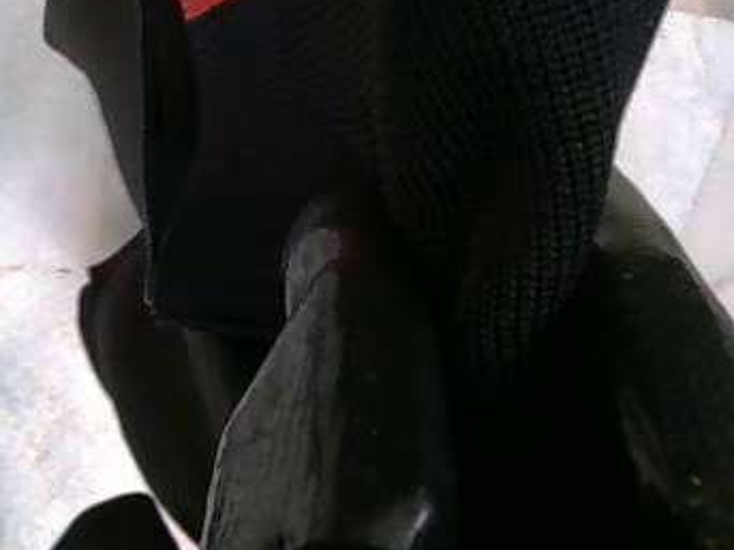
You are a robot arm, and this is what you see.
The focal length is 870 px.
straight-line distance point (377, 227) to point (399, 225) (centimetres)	0.2
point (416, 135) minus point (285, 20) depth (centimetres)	-4.7
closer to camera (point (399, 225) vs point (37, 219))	point (399, 225)
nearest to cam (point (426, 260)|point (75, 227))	point (426, 260)
